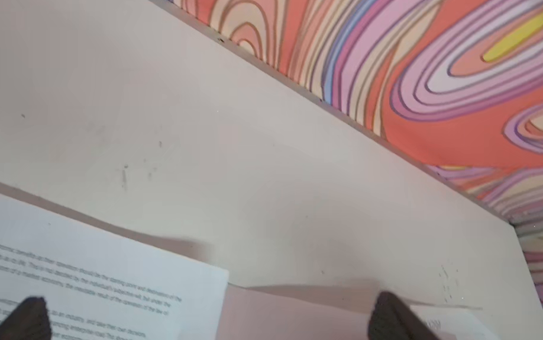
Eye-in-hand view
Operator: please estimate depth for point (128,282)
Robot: 31.0 cm
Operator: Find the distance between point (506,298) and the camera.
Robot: 74.5 cm
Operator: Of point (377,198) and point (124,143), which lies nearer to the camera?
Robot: point (124,143)
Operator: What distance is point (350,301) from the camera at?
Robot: 48.4 cm
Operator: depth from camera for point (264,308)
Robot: 39.6 cm
